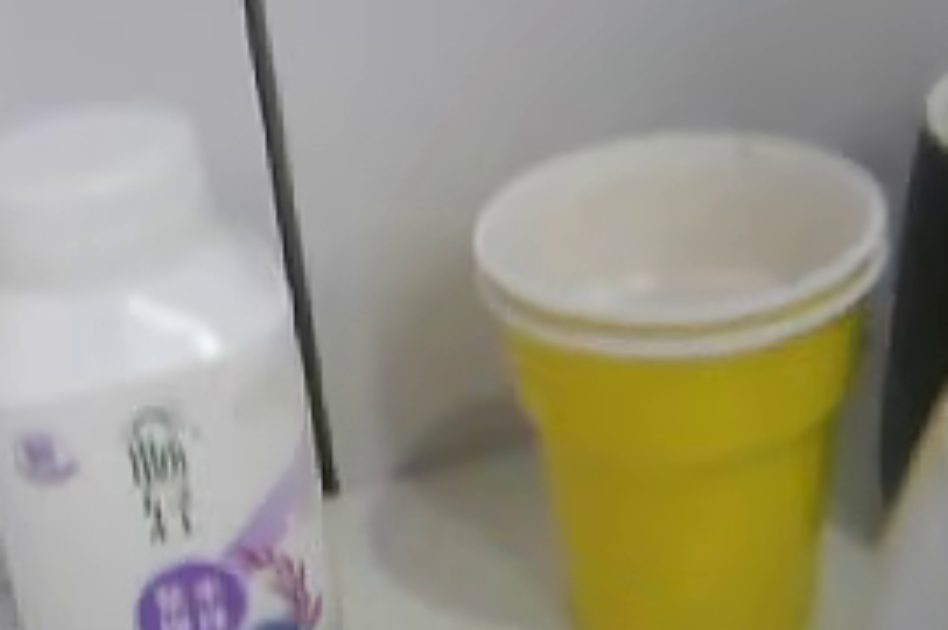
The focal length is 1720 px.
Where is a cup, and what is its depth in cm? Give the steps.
Pixel: (732, 372)
Opposite edges: (510, 357), (832, 423)
Span in pixels = √((832 − 510)² + (423 − 357)²) = 329 px
Physical span ≈ 5.7 cm
Distance = focal length × physical span / span in pixels = 1720 × 5.7 / 329 = 29.8 cm
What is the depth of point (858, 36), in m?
0.39
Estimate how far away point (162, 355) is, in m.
0.28
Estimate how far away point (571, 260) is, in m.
0.34
